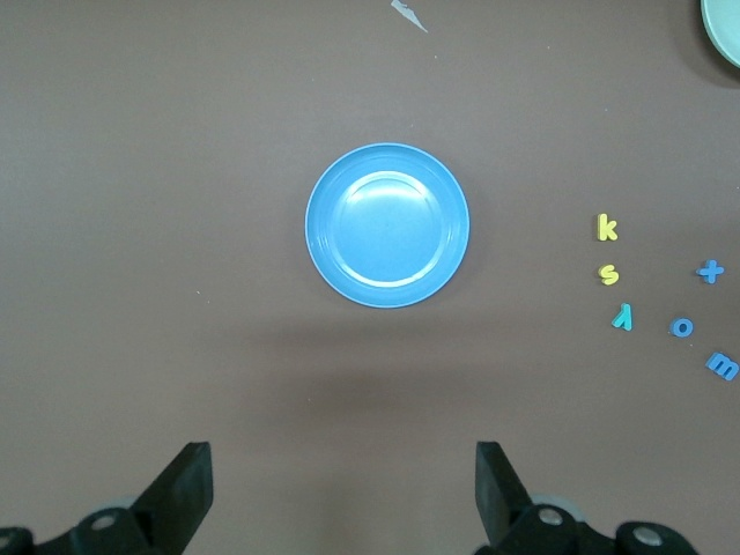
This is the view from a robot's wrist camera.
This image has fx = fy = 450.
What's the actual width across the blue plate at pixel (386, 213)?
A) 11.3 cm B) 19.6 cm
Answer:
B)
